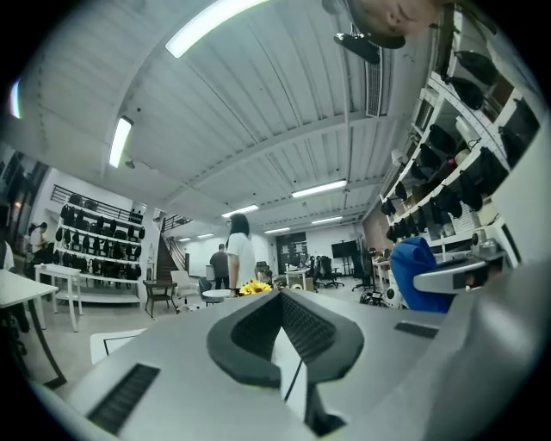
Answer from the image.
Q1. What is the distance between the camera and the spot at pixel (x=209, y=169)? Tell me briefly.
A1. Relative to the camera, the spot at pixel (x=209, y=169) sits at a depth of 2.352 m.

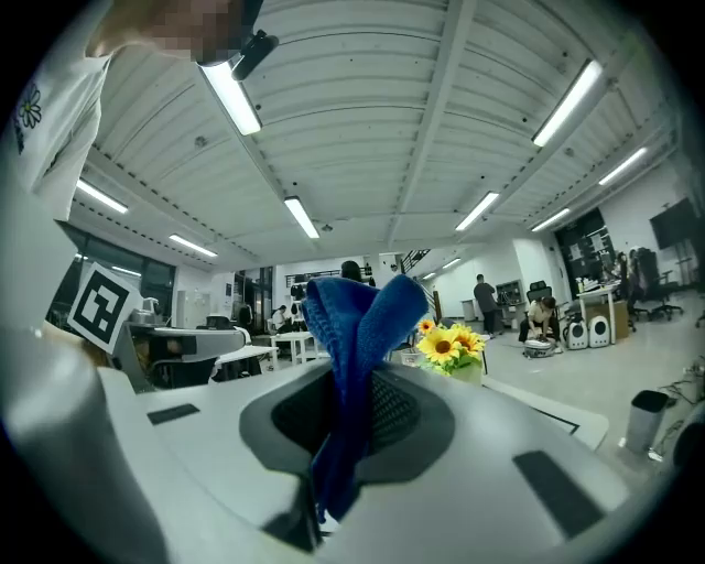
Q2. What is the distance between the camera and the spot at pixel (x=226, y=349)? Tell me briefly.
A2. Relative to the camera, the spot at pixel (x=226, y=349) sits at a depth of 0.138 m.

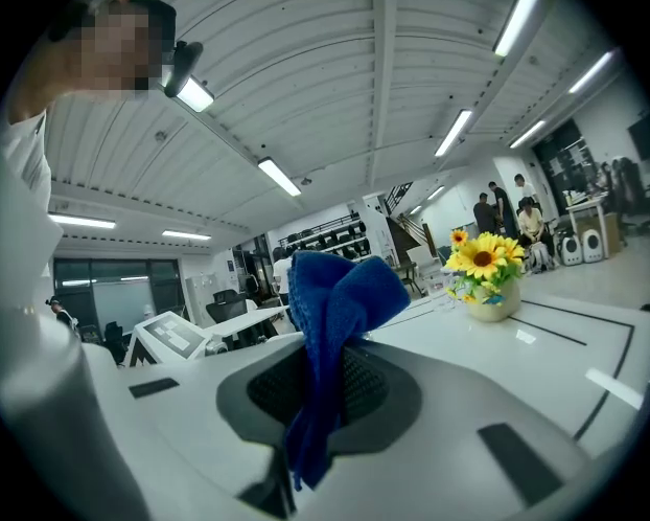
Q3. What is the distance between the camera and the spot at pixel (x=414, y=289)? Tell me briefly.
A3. Relative to the camera, the spot at pixel (x=414, y=289) sits at a depth of 2.954 m.

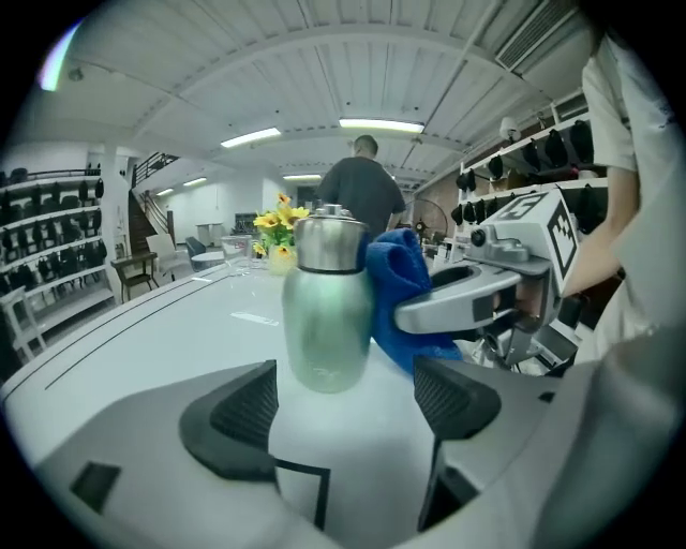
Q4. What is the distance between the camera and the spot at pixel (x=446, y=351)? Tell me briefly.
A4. Relative to the camera, the spot at pixel (x=446, y=351) sits at a depth of 0.117 m.

